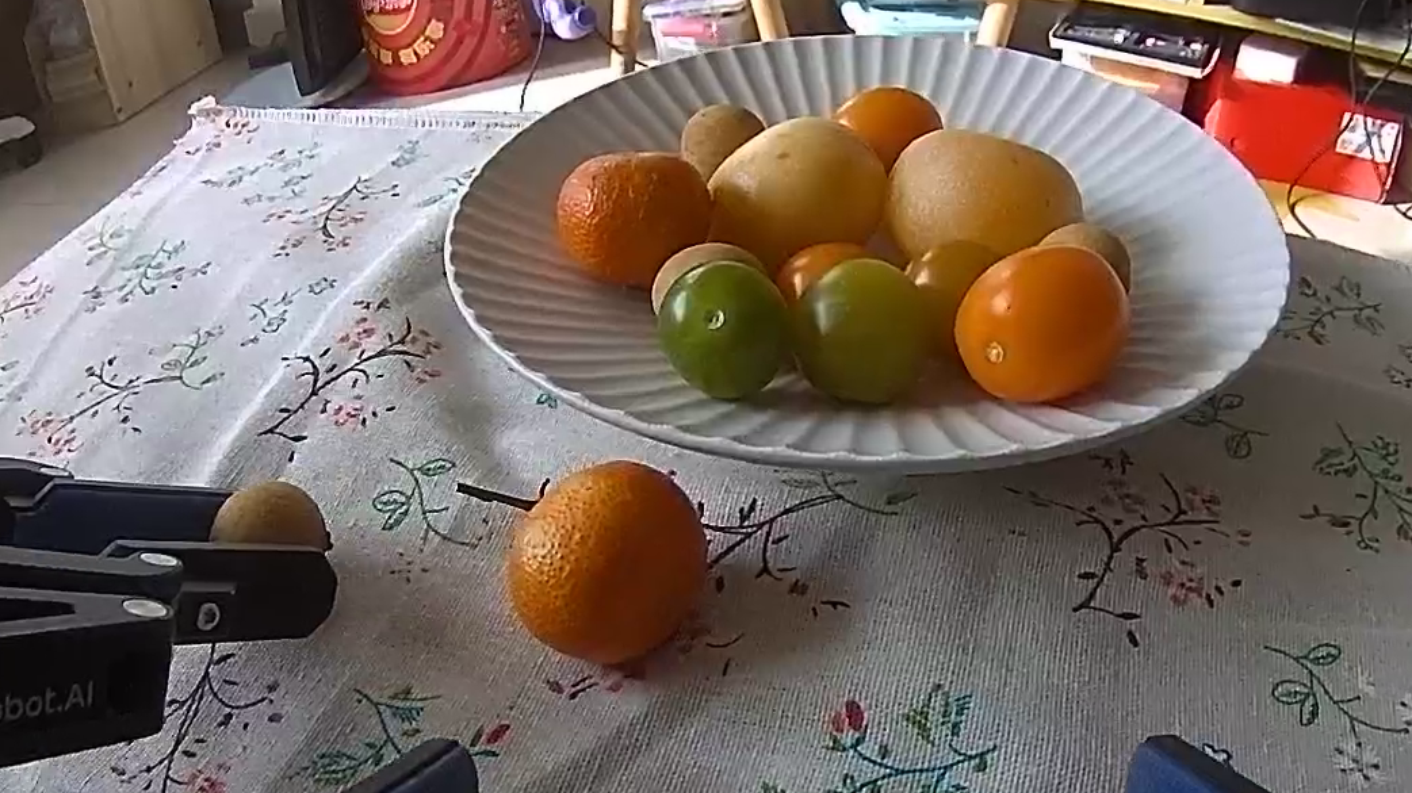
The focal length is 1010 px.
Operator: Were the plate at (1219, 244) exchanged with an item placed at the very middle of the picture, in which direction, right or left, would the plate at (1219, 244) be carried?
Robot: left
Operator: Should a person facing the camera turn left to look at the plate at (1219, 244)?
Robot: yes
